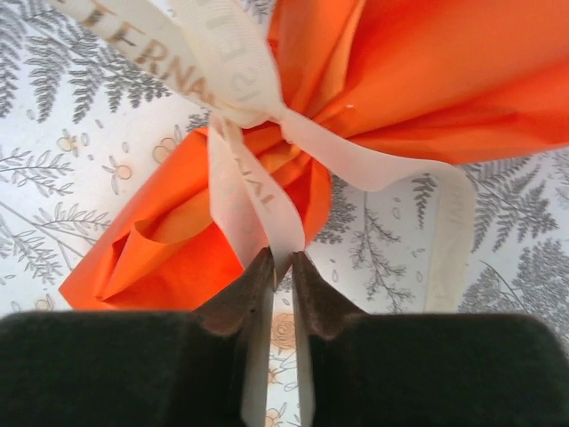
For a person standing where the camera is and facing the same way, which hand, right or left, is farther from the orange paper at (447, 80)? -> left
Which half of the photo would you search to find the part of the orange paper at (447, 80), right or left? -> right
